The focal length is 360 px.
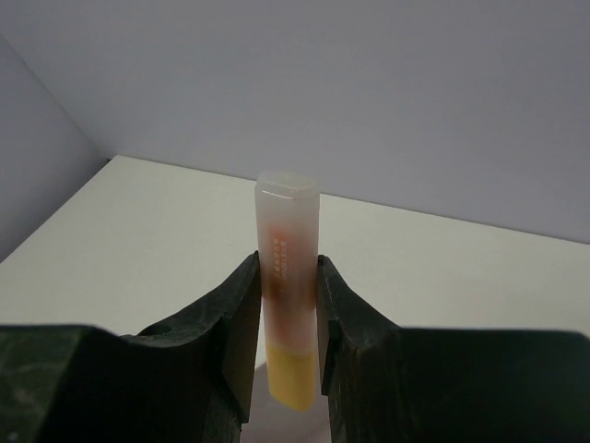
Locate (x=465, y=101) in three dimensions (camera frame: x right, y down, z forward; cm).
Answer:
(12.8, -9.3, 28.4)

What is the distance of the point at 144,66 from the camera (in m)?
0.432

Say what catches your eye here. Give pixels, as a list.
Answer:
- clear cap [288, 277]

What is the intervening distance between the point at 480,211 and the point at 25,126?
0.671 m

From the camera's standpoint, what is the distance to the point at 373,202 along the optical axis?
42.9cm

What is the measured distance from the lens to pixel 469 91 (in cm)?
27.7

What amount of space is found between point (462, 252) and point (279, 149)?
9.17 inches

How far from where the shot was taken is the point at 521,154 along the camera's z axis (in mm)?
297

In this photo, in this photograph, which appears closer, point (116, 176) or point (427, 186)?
point (427, 186)

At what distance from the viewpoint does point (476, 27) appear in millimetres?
242

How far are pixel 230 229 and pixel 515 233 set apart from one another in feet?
1.053

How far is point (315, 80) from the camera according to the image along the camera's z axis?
13.18 inches

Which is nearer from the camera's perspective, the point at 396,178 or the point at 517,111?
the point at 517,111

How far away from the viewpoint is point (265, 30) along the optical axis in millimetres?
318

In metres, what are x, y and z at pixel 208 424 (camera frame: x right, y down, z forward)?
(-0.019, 0.042, 0.073)

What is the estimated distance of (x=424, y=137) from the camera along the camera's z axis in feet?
1.080

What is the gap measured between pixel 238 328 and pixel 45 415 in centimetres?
6.3
